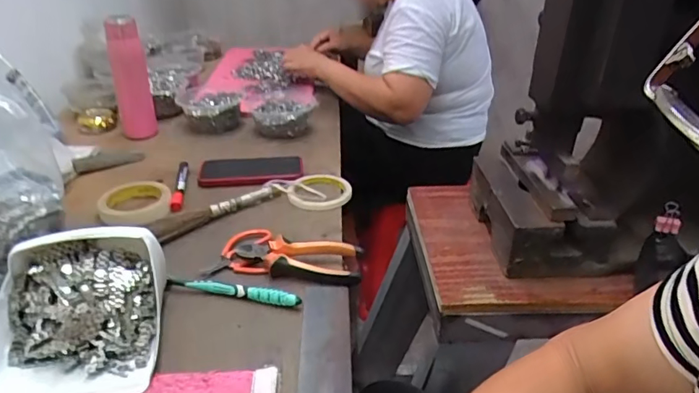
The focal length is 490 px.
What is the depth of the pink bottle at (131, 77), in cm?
92.6
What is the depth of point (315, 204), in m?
0.759
